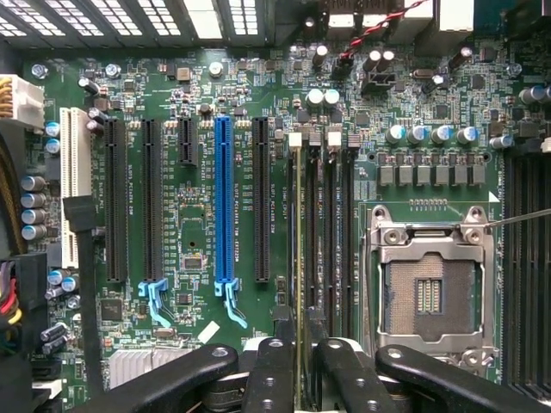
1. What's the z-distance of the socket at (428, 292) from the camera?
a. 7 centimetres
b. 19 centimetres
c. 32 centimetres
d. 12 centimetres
b. 19 centimetres
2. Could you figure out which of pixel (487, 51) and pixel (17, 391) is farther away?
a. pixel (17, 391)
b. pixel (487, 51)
b. pixel (487, 51)
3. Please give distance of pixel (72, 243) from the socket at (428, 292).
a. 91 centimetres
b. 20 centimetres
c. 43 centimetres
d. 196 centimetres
b. 20 centimetres
